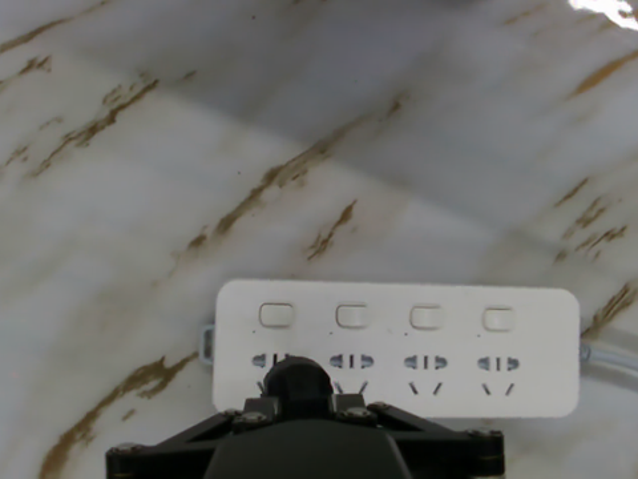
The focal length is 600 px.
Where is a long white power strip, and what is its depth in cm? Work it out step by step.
Position in the image: (452, 351)
Opposite edges: (214, 344), (578, 355)
Size in the image = sqrt((578 - 214)^2 + (355 - 344)^2) = 364 px
Actual size ≈ 20.2 cm
Distance = focal length * actual size / size in the image = 600 * 20.2 / 364 = 33.3 cm
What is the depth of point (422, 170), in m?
0.360
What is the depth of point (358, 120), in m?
0.356
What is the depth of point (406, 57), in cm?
36.2
